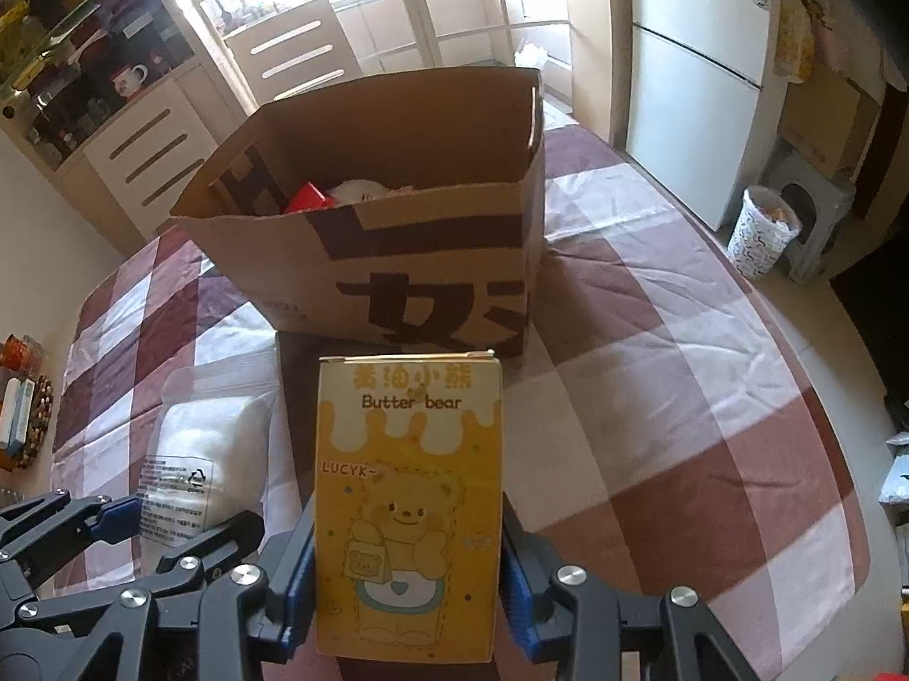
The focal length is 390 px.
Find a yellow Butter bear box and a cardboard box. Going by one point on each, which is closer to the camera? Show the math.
Yellow Butter bear box: at (409, 497), depth ≈ 9.1 cm
Cardboard box: at (434, 266), depth ≈ 19.2 cm
Compare the depths: 9.1 < 19.2
Closer: yellow Butter bear box
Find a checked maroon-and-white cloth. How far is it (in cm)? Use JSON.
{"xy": [671, 448], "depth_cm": 22.9}
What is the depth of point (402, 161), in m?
0.286
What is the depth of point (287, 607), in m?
0.073
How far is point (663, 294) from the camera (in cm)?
27.3
